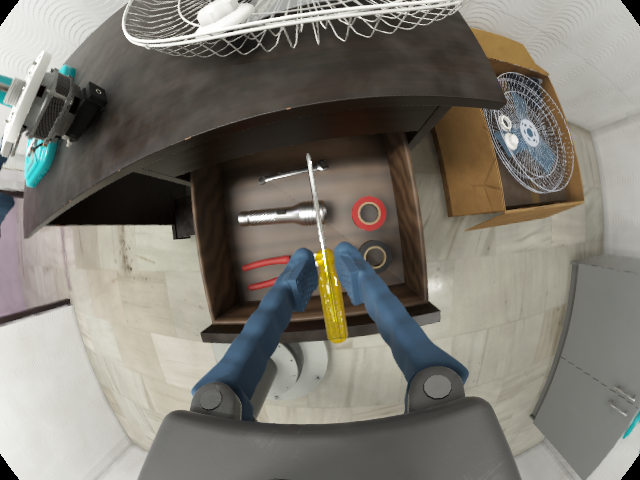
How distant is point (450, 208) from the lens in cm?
82.7

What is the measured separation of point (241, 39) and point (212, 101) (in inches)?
2.99

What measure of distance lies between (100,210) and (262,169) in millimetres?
543

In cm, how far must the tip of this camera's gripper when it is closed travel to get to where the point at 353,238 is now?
26.1

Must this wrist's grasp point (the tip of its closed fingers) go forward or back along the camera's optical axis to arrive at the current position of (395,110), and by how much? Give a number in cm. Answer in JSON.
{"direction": "forward", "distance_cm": 3.5}

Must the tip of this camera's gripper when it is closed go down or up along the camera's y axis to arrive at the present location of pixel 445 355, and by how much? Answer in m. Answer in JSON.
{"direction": "down", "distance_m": 0.024}

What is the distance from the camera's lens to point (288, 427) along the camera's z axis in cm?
4.6

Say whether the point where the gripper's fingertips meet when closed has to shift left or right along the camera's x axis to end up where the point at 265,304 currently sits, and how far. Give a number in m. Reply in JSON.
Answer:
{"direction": "left", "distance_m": 0.034}

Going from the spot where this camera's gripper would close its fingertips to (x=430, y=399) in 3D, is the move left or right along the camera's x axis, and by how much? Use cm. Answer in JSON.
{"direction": "right", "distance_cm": 2.8}

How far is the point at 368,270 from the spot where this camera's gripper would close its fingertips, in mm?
47

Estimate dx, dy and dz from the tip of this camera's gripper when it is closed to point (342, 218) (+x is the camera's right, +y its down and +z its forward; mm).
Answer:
(37, -58, 254)

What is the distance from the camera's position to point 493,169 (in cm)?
49.5

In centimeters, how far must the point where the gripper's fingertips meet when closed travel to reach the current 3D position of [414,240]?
21.4

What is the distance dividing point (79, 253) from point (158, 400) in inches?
48.21

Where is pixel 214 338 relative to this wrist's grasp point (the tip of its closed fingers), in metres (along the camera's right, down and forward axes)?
(-0.169, 0.135, 0.138)

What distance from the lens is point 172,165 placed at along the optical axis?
25.6cm

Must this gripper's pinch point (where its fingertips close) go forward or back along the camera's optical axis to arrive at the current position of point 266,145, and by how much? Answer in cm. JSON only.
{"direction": "forward", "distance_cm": 9.4}

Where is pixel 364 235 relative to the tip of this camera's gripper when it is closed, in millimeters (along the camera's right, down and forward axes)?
(78, -27, 252)

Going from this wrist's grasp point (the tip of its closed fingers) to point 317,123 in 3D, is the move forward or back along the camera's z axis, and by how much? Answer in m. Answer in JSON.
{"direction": "forward", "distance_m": 0.054}

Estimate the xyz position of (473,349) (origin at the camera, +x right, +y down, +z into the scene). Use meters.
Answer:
(0.754, 0.538, 0.877)
